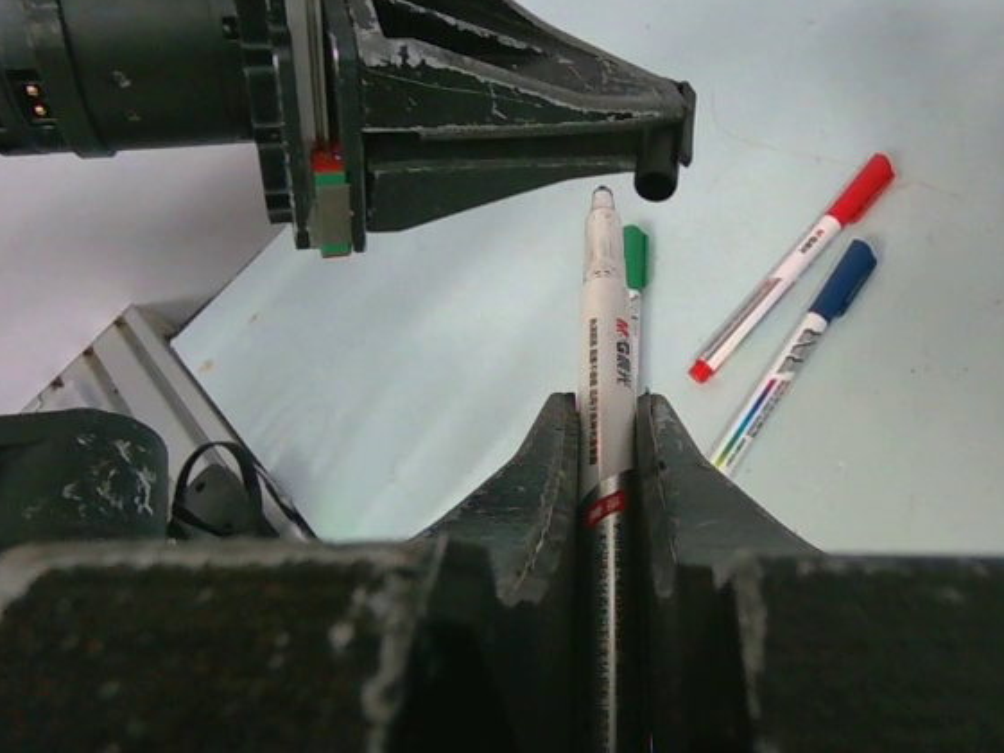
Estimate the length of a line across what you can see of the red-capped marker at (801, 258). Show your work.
Physical size ≈ 14.1 cm
Edges: (695, 379), (889, 161)
Size in pixels = √((889 − 695)² + (379 − 161)²) = 292 px
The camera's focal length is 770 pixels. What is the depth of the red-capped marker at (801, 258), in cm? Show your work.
Depth = focal length × physical size / size in pixels = 770 × 14.1 / 292 = 37.2 cm
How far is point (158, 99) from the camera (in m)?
0.17
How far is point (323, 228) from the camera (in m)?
0.19
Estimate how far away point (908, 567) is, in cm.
3.5
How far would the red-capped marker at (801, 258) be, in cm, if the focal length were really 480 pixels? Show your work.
Depth = focal length × physical size / size in pixels = 480 × 14.1 / 292 = 23.2 cm
